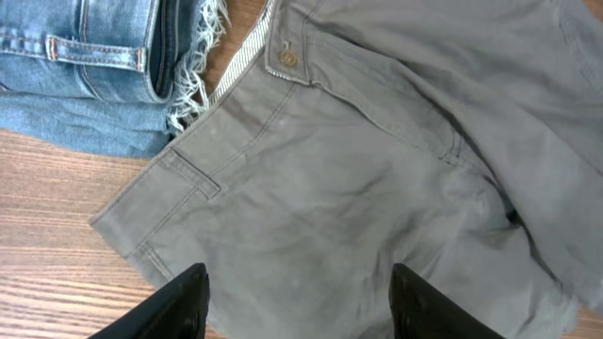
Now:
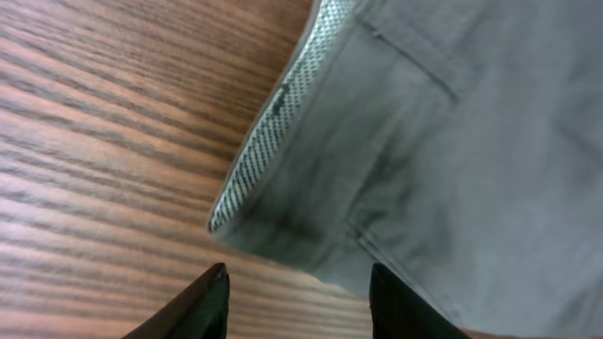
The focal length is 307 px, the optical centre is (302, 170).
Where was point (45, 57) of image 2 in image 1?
[122, 288]
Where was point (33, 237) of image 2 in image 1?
out of view
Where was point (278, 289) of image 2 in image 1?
out of view
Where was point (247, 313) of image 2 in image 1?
out of view
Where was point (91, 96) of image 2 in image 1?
[137, 296]
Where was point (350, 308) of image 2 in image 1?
out of view
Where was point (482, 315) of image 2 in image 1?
out of view
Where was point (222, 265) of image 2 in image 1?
on the gripper
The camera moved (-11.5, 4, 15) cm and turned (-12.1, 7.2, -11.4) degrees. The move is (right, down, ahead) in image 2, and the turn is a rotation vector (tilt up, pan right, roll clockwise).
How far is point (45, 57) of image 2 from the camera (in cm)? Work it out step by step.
In image 1: (122, 288)
Lens distortion: small
Corrected for the turn = (122, 288) rotated by (12.1, -7.2, 11.4) degrees = (61, 183)
Disparity in y = 183 - 57 = 126 px
Pixels from centre = 183 - 170 = 13 px
Depth = (focal length * move down - pixels from centre * move ahead) / disparity = (307 * 4 - 13 * 15) / 126 = (1228 - 195) / 126 = 1033 / 126 = 8.2 cm
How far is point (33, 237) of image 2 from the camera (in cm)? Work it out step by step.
In image 1: out of view, so can't triangulate
Estimated depth: about 9.3 cm
